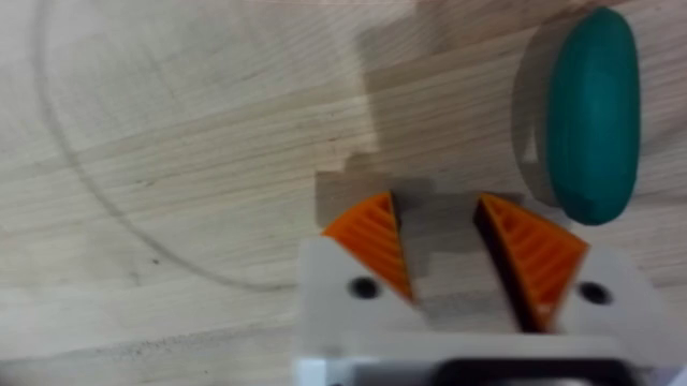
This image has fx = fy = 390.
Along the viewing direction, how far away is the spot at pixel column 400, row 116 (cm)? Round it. I'd say 17 cm.
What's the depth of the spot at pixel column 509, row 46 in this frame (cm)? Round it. Estimated at 16 cm.
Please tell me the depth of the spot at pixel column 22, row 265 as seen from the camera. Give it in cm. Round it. It's 24 cm away.
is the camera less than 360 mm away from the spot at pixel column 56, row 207 Yes
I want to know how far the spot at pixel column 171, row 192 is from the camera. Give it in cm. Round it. Estimated at 20 cm.
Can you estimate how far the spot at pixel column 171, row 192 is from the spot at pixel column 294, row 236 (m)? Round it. roughly 0.07 m
